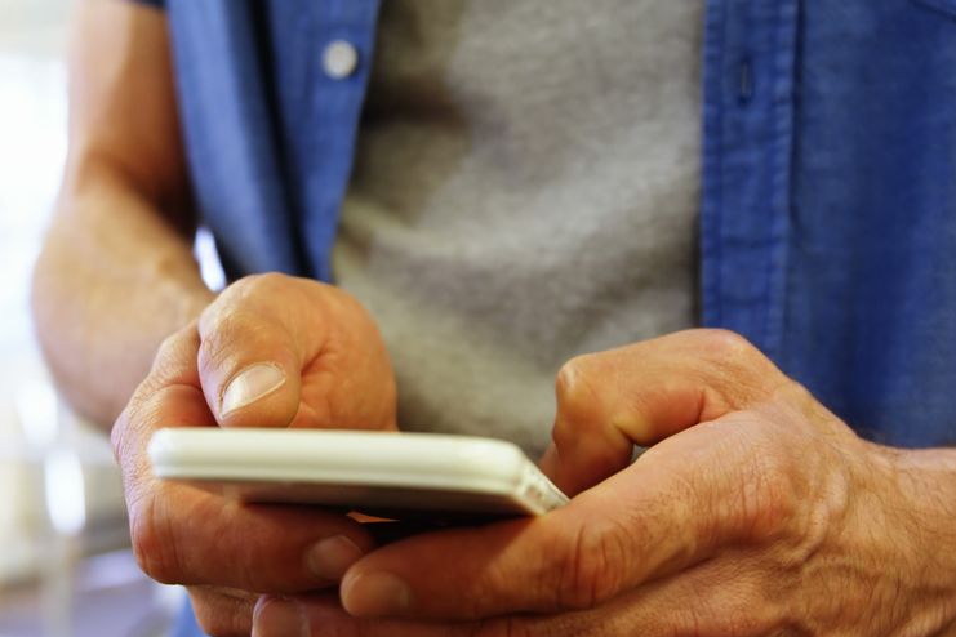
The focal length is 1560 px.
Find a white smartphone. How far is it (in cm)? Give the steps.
Position in the image: (359, 471)
Opposite edges: (150, 454), (564, 495)
Size in the image = √((564 − 150)² + (495 − 454)²) = 416 px
Actual size ≈ 7.6 cm
Distance = focal length × actual size / size in the image = 1560 × 7.6 / 416 = 28.5 cm
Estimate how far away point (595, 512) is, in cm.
31.9
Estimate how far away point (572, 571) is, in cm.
31.6
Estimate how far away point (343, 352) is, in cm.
40.9
